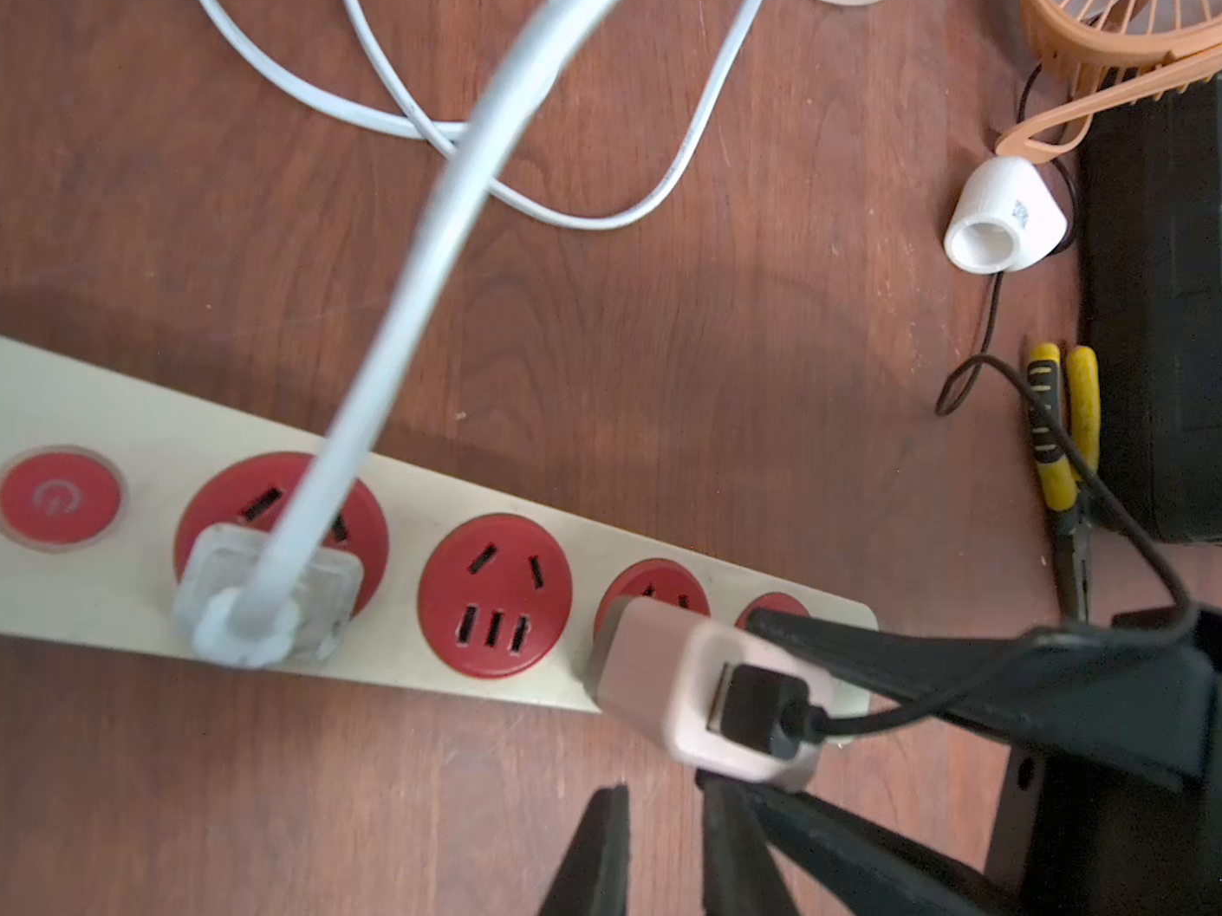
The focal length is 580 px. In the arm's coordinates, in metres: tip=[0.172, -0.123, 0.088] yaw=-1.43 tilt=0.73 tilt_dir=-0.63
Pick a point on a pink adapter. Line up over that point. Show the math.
Pink adapter: pixel (663, 686)
Spot straight below the gripper: (557, 704)
Gap right in the image ~ 0.009 m
Gap up in the image ~ 0.012 m
Image right, in the arm's axes = (cos(yaw), sin(yaw)) = (cos(-1.43), sin(-1.43)) = (0.140, -0.990)
Image up, in the arm's axes = (-sin(yaw), cos(yaw)) = (0.990, 0.140)
Move = gap right * image right + gap up * image up = 0.009 * (0.140, -0.990) + 0.012 * (0.990, 0.140) = (0.013, -0.007) m
New position = tip + move = (0.172, -0.123) + (0.013, -0.007) = (0.185, -0.130) m
Length of the move = sqrt(0.013**2 + (-0.007)**2) = 0.015 m
Lined up to begin with (within 0.02 m)? 0.015 < 0.02, so yes
